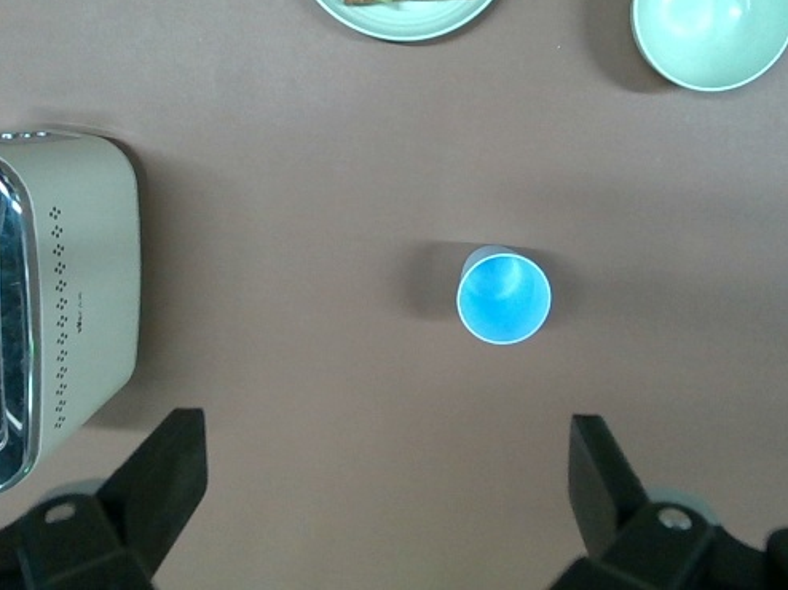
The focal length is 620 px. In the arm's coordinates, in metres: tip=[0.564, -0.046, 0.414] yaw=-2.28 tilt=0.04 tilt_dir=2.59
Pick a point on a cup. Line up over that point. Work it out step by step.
Cup: pixel (503, 287)
Spot straight below the gripper: (414, 224)
Gap right in the image ≈ 0.083 m
Gap up in the image ≈ -0.062 m
Image right, in the arm's axes = (cos(yaw), sin(yaw)) = (cos(-2.28), sin(-2.28)) = (-0.651, -0.759)
Image up, in the arm's axes = (-sin(yaw), cos(yaw)) = (0.759, -0.651)
Move = gap right × image right + gap up × image up = 0.083 × (-0.651, -0.759) + (-0.062) × (0.759, -0.651) = (-0.101, -0.023) m
New position = tip + move = (0.564, -0.046) + (-0.101, -0.023) = (0.463, -0.069) m
Distance to move = √((-0.101)² + (-0.023)²) = 0.104 m
Lined up already (within 0.02 m)? 0.104 ≥ 0.02, so no
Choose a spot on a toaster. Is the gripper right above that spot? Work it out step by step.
Toaster: pixel (24, 214)
Spot straight below the gripper: (414, 224)
Gap right in the image ≈ -0.250 m
Gap up in the image ≈ 0.037 m
Image right, in the arm's axes = (cos(yaw), sin(yaw)) = (cos(-2.28), sin(-2.28)) = (-0.651, -0.759)
Image up, in the arm's axes = (-sin(yaw), cos(yaw)) = (0.759, -0.651)
Move = gap right × image right + gap up × image up = -0.250 × (-0.651, -0.759) + 0.037 × (0.759, -0.651) = (0.191, 0.166) m
New position = tip + move = (0.564, -0.046) + (0.191, 0.166) = (0.755, 0.120) m
Distance to move = √(0.191² + 0.166²) = 0.253 m
Lined up (within 0.02 m)? 0.253 ≥ 0.02, so no
